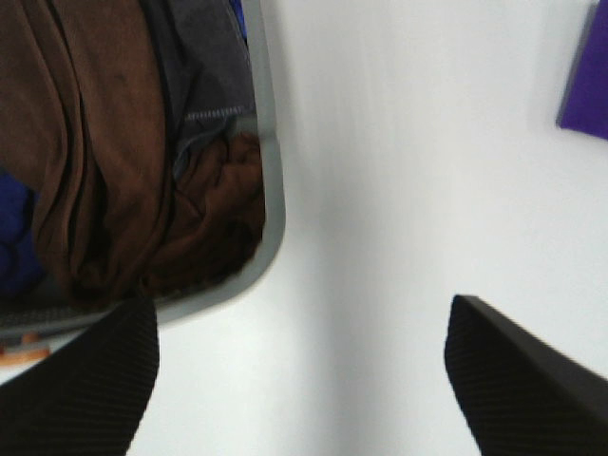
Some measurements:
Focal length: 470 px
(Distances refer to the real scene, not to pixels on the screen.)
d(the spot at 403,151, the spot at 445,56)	9.8 cm
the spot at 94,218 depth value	34.7 cm
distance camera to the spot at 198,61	39.3 cm
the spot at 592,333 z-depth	41.4 cm
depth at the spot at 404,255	41.7 cm
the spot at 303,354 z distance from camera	40.6 cm
